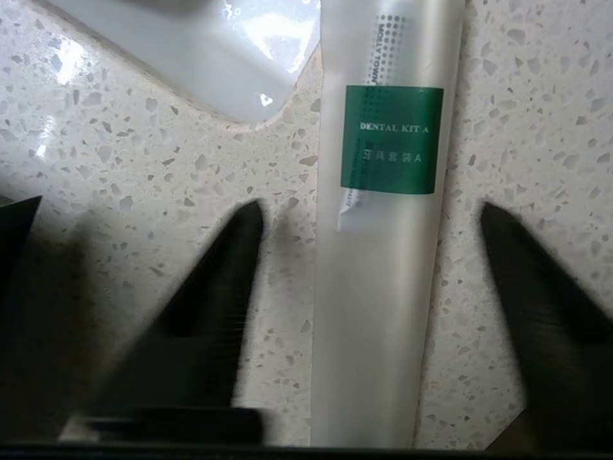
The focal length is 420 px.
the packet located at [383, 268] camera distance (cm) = 12
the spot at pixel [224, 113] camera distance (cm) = 13
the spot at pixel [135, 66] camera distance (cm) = 13
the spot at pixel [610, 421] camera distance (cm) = 6
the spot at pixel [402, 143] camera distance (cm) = 11
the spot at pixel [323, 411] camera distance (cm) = 14
